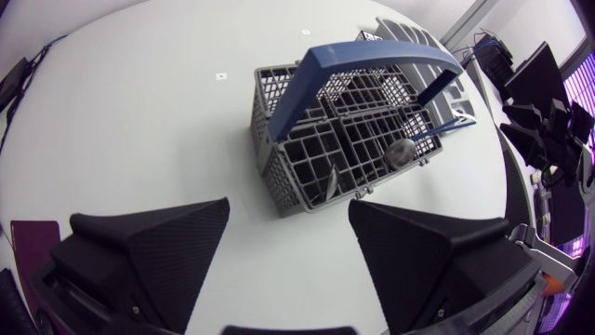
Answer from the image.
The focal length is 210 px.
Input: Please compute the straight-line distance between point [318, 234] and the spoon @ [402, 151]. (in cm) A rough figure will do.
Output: 16 centimetres.
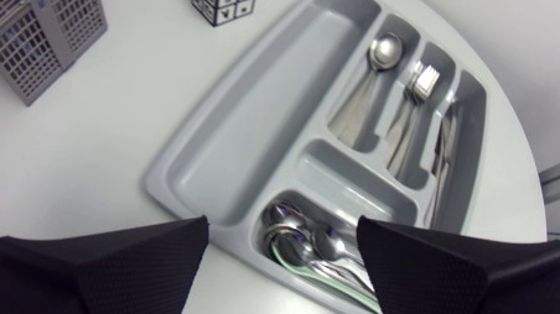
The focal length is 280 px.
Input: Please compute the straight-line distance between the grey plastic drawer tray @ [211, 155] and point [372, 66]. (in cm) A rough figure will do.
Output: 23 centimetres.
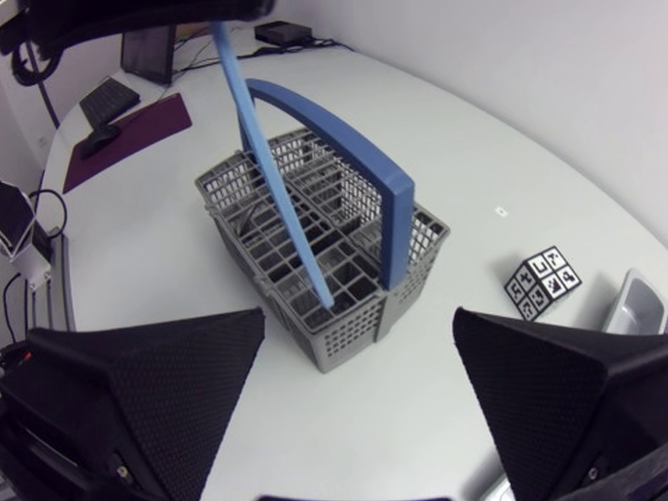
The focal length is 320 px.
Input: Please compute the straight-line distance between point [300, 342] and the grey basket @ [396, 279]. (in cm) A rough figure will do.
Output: 12 centimetres.
